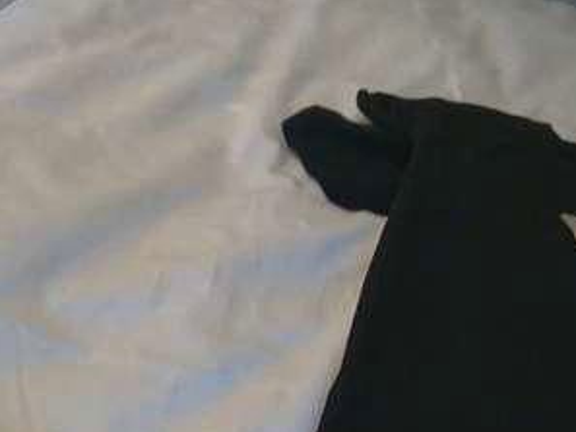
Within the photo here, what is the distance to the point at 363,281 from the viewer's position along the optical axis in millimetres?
464

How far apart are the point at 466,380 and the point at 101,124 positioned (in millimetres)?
327

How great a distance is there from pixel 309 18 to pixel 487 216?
0.50 m

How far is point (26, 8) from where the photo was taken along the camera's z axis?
29.00 inches

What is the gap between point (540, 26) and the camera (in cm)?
128.8

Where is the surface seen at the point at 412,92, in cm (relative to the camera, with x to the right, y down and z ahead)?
(12.5, -12.4, 81.3)

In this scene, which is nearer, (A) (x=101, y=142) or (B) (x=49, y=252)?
(B) (x=49, y=252)

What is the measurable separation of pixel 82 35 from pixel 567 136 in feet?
1.62

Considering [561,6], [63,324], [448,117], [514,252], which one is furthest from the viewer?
[561,6]

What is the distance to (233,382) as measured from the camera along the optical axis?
1.175 ft

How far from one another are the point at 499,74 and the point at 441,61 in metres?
0.09

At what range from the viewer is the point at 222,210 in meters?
0.50

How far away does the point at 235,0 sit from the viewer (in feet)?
3.33

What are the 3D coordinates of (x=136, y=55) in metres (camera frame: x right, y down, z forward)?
(-0.140, -0.146, 0.717)

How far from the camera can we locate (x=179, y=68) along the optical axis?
72.0cm

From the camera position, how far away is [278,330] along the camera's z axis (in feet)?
1.32

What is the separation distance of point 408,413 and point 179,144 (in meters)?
0.30

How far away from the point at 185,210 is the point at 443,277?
0.17 metres

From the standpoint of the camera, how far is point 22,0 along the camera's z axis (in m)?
0.75

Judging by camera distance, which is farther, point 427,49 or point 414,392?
point 427,49

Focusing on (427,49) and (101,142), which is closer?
(101,142)

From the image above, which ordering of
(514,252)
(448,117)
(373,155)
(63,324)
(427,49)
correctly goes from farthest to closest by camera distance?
(427,49) → (448,117) → (373,155) → (514,252) → (63,324)

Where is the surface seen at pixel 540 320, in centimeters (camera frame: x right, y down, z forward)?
(15.0, 6.3, 46.3)
